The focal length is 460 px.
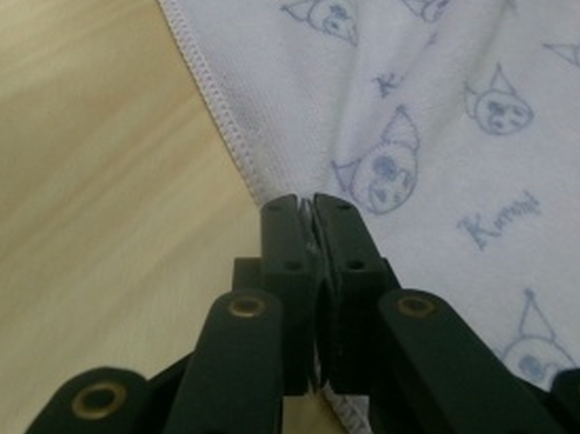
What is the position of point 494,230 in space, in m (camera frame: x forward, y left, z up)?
(0.120, -0.052, -0.003)

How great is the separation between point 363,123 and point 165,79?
0.062m

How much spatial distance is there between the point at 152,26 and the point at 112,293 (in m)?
0.090

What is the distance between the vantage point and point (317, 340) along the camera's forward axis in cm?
8.8

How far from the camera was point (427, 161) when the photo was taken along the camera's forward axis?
0.128 meters

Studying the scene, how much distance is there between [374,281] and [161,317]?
54 millimetres

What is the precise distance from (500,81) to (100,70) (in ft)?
0.436

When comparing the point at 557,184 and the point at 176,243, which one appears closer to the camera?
the point at 176,243

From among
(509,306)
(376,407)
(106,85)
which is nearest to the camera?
(376,407)

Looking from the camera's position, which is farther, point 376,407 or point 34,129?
point 34,129

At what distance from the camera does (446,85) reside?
0.491ft

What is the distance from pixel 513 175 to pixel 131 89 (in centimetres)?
11.4

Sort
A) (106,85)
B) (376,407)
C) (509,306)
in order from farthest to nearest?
(106,85)
(509,306)
(376,407)

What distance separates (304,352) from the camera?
0.263 ft

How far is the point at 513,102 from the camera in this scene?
6.10 inches

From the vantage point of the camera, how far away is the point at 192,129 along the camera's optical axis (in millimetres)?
131

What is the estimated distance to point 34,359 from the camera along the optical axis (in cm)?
9.7

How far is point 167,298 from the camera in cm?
10.8

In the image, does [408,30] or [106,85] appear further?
[408,30]

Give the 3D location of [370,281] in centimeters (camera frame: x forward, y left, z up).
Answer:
(7.8, -1.3, -1.1)

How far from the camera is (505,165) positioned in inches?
5.34

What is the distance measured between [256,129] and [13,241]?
66 millimetres

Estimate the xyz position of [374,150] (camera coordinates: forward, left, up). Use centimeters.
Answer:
(12.4, -2.2, 1.8)
